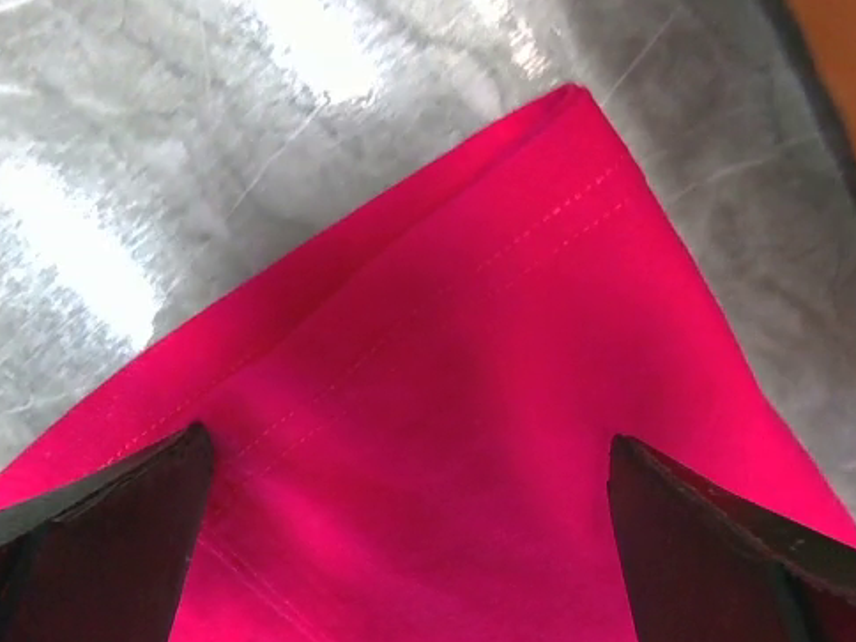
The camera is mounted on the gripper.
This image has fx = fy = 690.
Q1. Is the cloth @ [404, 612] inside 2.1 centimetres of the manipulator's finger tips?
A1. No

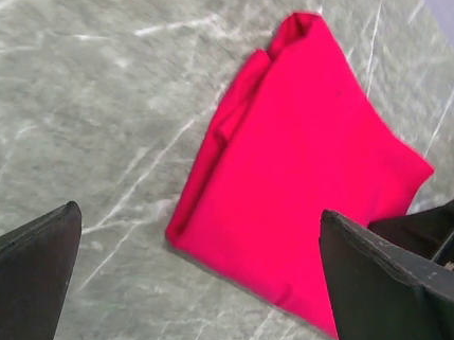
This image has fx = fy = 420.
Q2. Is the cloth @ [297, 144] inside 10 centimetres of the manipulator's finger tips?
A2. No

